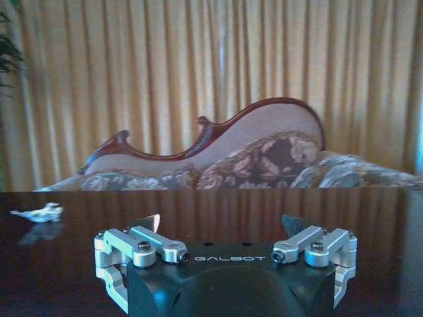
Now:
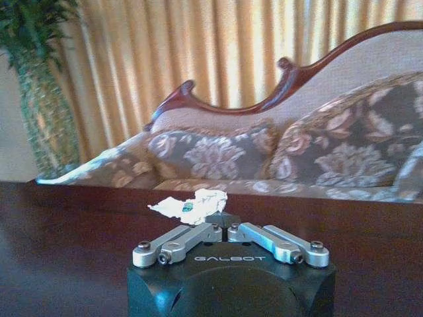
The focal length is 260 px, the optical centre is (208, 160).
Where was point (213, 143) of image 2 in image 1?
[142, 183]
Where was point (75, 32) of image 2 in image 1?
[14, 81]
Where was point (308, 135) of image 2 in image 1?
[220, 175]
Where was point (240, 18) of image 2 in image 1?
[170, 85]
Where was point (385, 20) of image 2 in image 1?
[277, 96]
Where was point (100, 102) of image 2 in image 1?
[33, 148]
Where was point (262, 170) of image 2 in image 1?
hidden
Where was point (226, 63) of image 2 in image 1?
[158, 119]
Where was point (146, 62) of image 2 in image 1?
[85, 114]
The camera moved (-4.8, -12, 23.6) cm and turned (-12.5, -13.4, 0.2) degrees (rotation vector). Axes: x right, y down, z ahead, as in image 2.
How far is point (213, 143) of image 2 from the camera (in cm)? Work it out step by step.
Same point in image 1: (142, 183)
Lens distortion: small
Without the rotation = (142, 183) rotated by (12.5, 13.4, -0.2) degrees = (204, 126)
Disparity in y = 126 - 143 = -17 px
Pixels from centre = 126 - 160 = -34 px
Depth = (focal length * move down - pixels from centre * move ahead) / disparity = (260 * (-12) - (-34) * 23.6) / (-17) = (-3120 - (-802.4)) / (-17) = -2317.6 / (-17) = 136.3 cm
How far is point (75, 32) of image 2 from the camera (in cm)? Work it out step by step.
Same point in image 1: (14, 81)
Lens distortion: small
Without the rotation = (14, 81) rotated by (12.5, 13.4, -0.2) degrees = (84, 30)
Disparity in x = 84 - 75 = 9 px, too small to triangulate
Depth by eye ~ 217.9 cm
